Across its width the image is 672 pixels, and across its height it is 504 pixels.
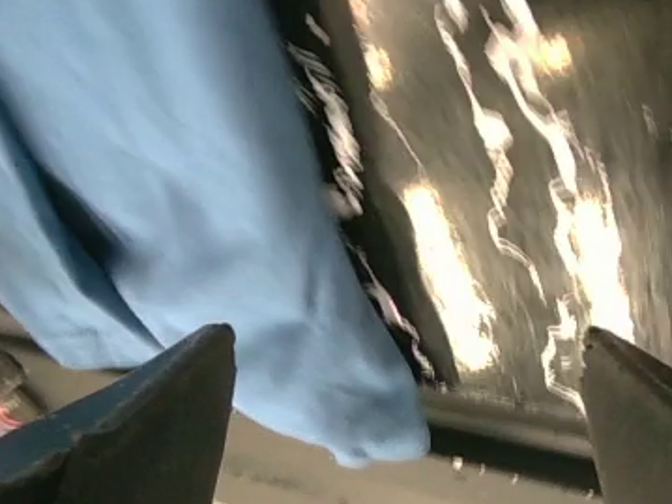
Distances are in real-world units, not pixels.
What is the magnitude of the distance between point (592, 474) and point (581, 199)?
11.6 centimetres

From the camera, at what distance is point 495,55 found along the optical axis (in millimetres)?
140

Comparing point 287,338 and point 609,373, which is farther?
point 287,338

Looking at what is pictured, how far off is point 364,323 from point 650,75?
10.9 cm

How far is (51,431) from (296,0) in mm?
100

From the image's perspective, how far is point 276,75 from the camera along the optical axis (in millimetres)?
161

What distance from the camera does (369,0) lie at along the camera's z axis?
0.146 metres

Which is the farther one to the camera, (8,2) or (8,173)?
(8,173)

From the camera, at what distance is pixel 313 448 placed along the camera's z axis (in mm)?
318

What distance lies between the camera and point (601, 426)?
13.1 cm

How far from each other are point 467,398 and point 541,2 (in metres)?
0.140

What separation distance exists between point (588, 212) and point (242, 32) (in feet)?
0.270

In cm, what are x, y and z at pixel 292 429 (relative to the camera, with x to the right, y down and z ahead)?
(-1.3, 5.4, 22.4)

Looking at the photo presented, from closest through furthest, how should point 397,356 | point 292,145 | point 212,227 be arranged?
point 292,145, point 212,227, point 397,356

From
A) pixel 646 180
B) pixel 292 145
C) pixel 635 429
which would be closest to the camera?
pixel 635 429

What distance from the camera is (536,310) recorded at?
0.187 m

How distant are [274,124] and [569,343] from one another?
0.095 metres

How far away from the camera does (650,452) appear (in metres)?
0.103

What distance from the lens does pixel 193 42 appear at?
0.150 m

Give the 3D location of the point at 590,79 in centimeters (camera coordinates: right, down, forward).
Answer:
(4.8, -3.2, 13.3)

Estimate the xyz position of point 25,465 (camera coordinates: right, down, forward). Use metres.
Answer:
(-0.034, 0.023, 0.083)

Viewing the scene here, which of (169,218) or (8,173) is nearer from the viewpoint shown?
(169,218)

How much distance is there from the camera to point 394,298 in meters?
0.215
